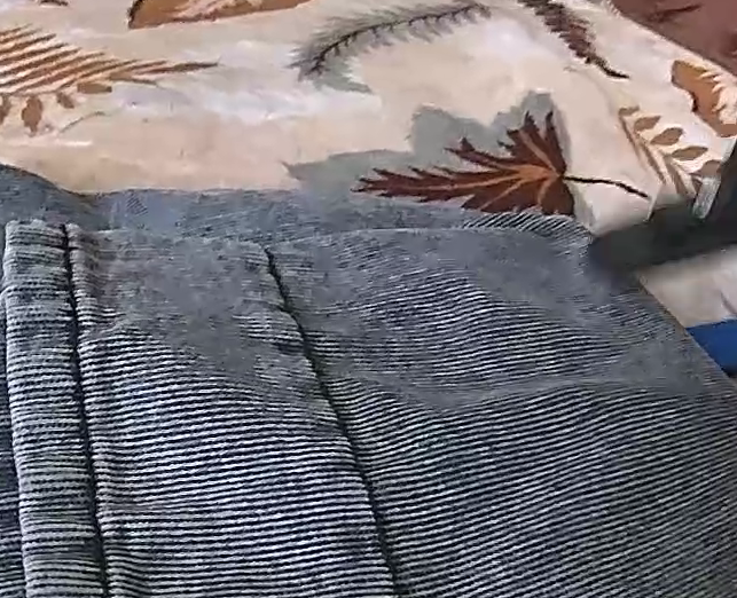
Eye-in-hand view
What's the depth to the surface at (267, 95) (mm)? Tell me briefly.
It's 303 mm away.
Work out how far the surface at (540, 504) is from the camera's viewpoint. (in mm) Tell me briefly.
Estimated at 125 mm.
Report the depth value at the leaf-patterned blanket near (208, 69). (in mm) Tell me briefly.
322 mm from the camera.
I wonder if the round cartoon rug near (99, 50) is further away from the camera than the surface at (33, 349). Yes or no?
The camera can't see the round cartoon rug from here.
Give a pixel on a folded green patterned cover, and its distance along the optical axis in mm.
I don't see any folded green patterned cover in this image.
